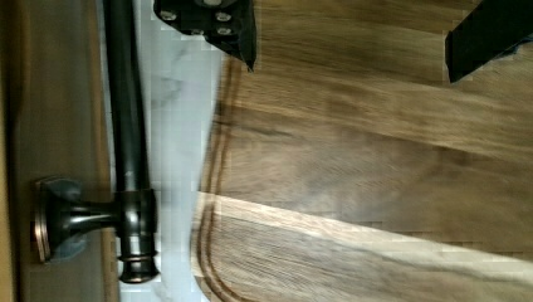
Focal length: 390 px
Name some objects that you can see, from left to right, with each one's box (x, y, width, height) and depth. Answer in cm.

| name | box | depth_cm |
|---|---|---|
| dark bronze handle | [34, 0, 124, 283] | 23.0 |
| wooden cutting board | [194, 0, 339, 301] | 30.3 |

